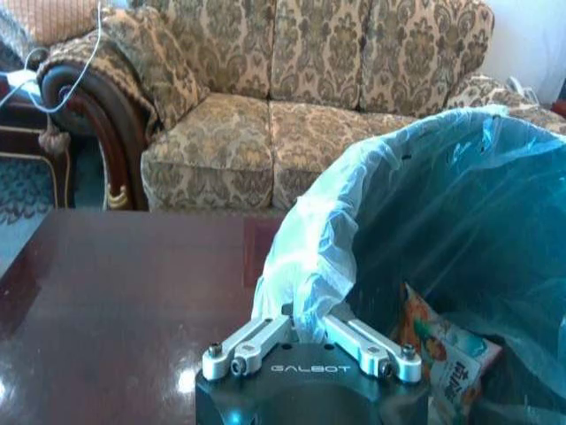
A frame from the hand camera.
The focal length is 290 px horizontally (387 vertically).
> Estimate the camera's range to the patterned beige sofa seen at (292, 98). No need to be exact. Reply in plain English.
Around 1.61 m.
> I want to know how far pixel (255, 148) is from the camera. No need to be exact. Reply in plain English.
Its depth is about 1.20 m.
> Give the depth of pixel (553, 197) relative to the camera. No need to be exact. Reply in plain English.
About 0.23 m from the camera.
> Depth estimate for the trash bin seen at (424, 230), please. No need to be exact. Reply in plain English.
The depth is 0.27 m.
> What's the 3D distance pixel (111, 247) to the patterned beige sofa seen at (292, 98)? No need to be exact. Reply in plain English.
Estimated: 1.18 m.
